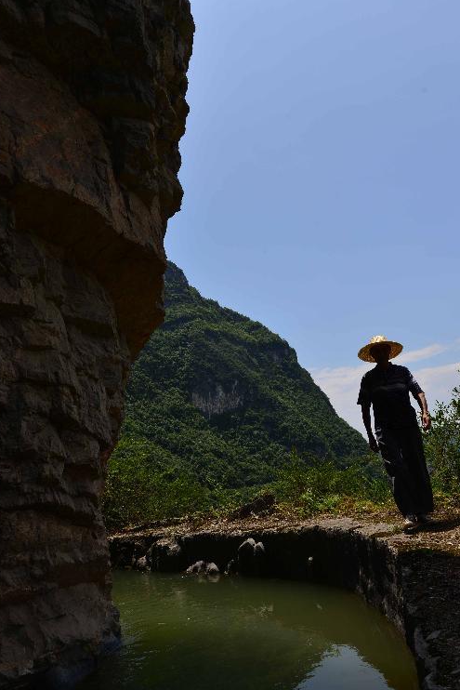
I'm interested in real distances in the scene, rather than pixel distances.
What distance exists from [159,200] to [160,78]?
4.62ft

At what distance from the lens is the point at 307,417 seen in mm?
78587

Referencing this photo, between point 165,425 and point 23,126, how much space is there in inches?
2373

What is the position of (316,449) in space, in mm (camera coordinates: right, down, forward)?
(11061, 13417, 66116)

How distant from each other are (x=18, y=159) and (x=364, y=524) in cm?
557

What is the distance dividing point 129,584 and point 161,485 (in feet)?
28.3

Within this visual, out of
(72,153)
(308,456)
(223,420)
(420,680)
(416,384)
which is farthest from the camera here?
(223,420)

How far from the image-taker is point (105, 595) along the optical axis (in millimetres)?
4651

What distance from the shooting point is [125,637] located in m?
5.08

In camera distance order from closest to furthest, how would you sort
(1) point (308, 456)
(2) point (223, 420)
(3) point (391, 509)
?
(3) point (391, 509) → (1) point (308, 456) → (2) point (223, 420)

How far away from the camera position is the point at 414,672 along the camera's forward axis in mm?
3298

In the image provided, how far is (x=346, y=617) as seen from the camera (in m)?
4.99

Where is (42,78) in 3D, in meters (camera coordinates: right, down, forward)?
(-1.79, -2.53, 5.08)

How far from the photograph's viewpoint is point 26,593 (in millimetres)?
3707

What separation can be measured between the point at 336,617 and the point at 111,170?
5.10 metres

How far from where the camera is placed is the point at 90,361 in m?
5.16

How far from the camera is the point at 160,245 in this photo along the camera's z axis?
6.29 metres

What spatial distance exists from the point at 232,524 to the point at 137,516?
251 inches

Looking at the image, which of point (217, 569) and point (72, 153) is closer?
point (72, 153)

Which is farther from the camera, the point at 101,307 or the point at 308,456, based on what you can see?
the point at 308,456

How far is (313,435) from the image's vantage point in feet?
227

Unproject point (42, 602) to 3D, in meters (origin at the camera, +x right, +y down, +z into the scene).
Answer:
(-1.41, 1.94, 3.87)

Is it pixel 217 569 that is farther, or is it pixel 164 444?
pixel 164 444
